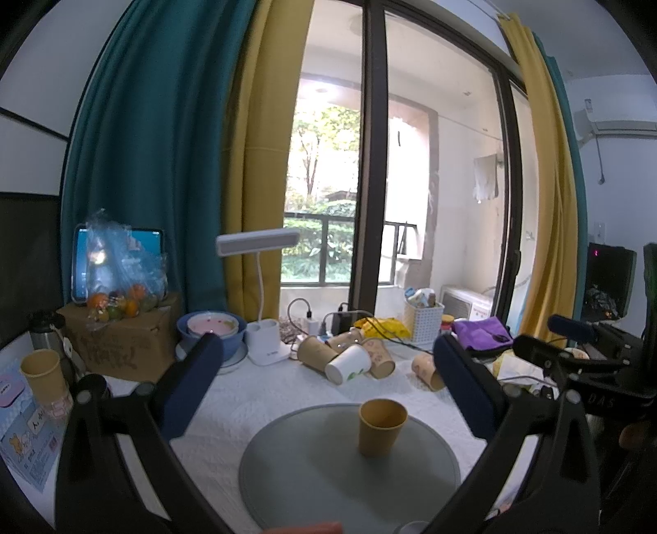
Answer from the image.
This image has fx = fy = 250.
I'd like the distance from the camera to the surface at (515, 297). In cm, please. About 135.6 cm
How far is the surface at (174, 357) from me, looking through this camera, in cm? About 46.8 cm
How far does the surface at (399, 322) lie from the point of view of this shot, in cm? About 69.8 cm
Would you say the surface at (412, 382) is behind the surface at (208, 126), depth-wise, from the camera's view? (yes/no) Yes
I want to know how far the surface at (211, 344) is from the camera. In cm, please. About 9.5 cm
